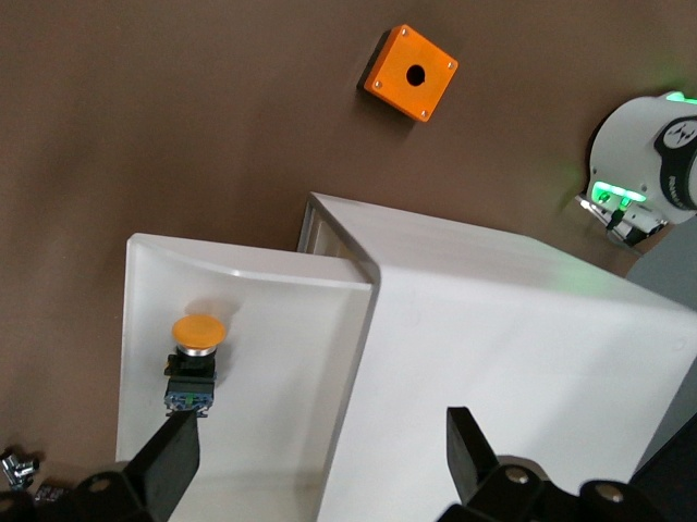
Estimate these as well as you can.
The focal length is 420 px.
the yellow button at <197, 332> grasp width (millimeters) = 39
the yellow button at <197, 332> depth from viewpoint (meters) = 0.32
